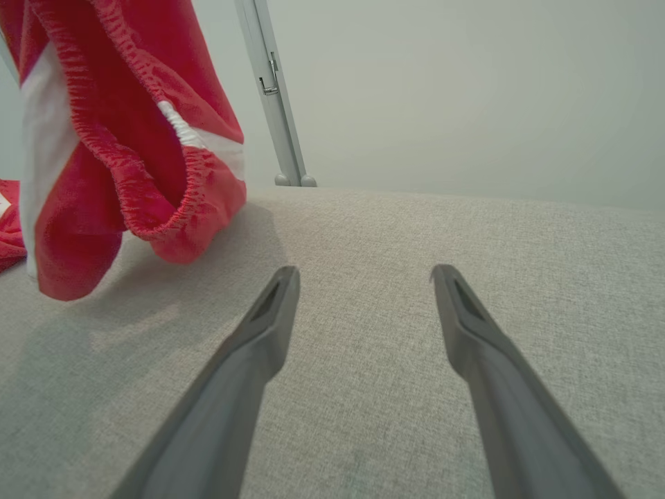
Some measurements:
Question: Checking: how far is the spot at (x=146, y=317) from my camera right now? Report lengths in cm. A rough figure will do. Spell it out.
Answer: Twenty-four centimetres.

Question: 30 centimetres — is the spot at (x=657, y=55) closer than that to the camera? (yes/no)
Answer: No.

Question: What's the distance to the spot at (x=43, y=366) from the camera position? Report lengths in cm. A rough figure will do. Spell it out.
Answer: Twenty-three centimetres.

